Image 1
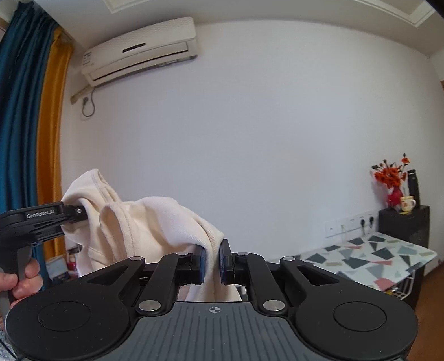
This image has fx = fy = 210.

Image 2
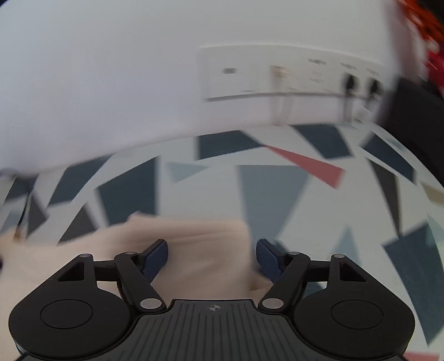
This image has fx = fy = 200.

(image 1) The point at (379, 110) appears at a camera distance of 4.3 ft.
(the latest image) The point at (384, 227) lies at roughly 0.6 ft from the camera.
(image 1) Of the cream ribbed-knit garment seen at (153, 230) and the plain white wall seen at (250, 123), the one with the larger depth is the plain white wall.
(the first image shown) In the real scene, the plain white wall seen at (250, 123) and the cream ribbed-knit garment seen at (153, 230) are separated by 4.0 ft, point to point.
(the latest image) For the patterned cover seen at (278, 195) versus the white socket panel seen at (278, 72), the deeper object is the white socket panel.
